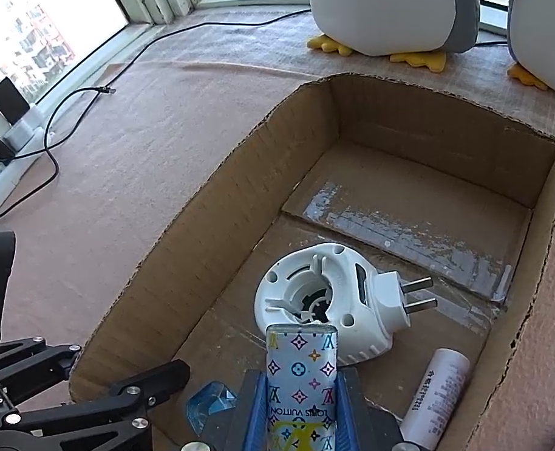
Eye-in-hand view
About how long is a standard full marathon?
about 42 kilometres
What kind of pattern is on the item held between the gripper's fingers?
colourful flower and star motifs
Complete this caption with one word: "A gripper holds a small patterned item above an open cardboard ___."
box
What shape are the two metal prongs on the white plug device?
flat and straight
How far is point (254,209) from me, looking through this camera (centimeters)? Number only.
24.1
